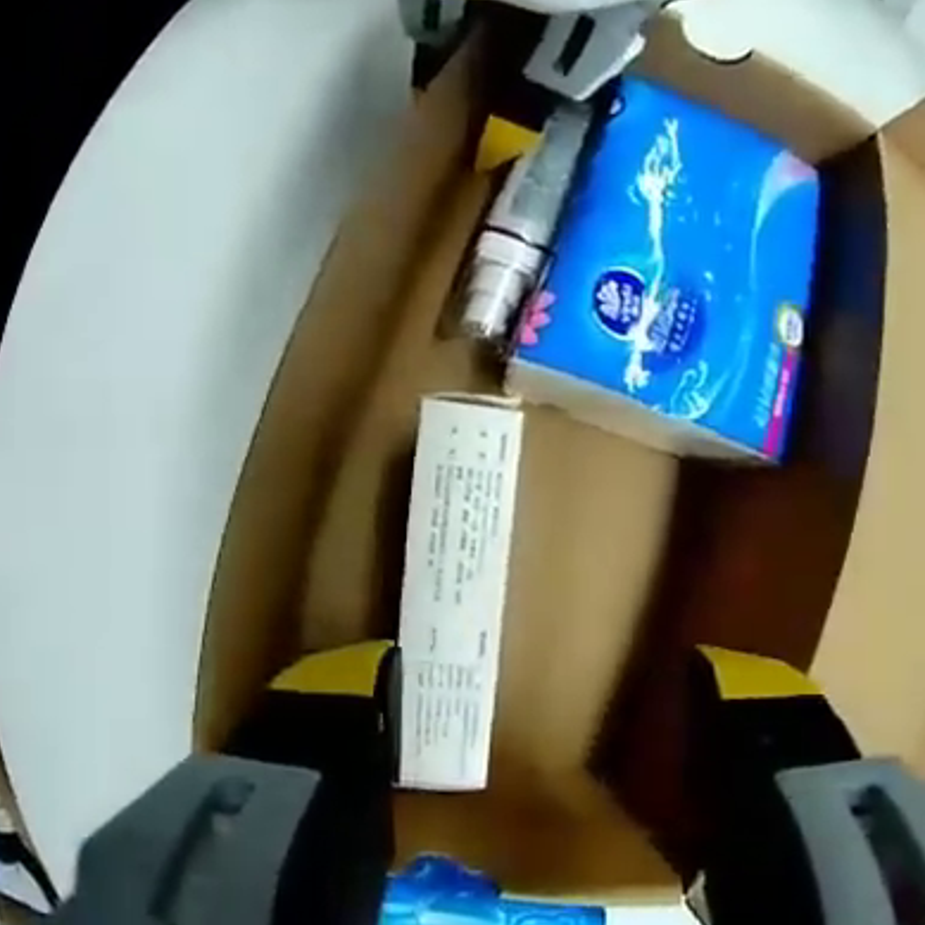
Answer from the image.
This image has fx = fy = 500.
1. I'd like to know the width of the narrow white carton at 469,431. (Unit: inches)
It measures about 1.1 in.
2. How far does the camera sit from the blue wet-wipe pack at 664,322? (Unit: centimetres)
I'd estimate 14.9 cm.
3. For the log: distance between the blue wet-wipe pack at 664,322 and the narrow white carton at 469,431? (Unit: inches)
About 2.7 in.
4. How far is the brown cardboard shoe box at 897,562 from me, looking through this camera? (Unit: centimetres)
I'd estimate 12.2 cm.
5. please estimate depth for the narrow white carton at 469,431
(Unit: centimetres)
Looks like 13.2 cm.
